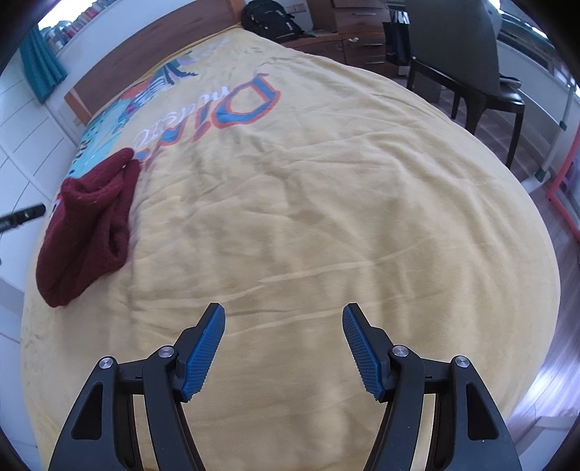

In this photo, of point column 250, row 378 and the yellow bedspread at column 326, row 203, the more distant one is the yellow bedspread at column 326, row 203.
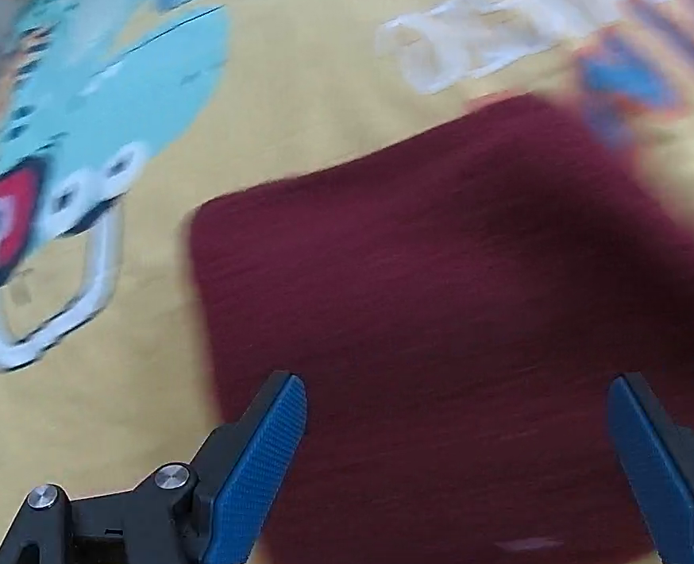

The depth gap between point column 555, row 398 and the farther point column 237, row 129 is 208 mm.
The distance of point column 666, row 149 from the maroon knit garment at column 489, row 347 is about 171 mm.
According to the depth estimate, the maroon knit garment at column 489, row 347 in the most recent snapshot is 201 mm from the camera.
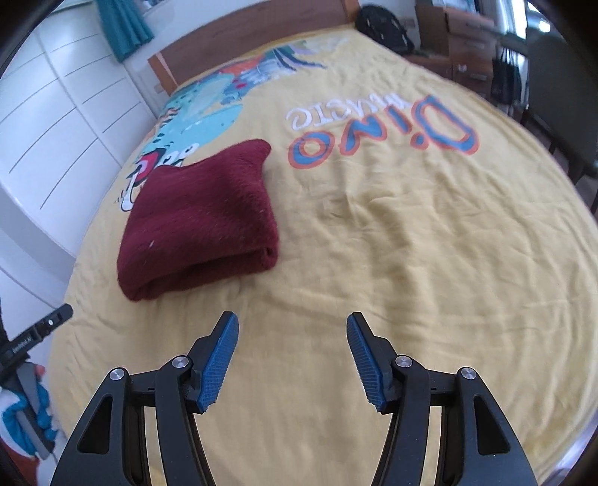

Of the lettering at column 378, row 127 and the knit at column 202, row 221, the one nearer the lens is the knit.
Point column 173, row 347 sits 248 mm from the camera.
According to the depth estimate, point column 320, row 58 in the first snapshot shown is 416 mm from the camera.
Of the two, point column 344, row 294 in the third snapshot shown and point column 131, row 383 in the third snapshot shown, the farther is point column 344, row 294 in the third snapshot shown.
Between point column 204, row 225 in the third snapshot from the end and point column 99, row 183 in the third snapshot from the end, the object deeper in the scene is point column 99, row 183 in the third snapshot from the end.
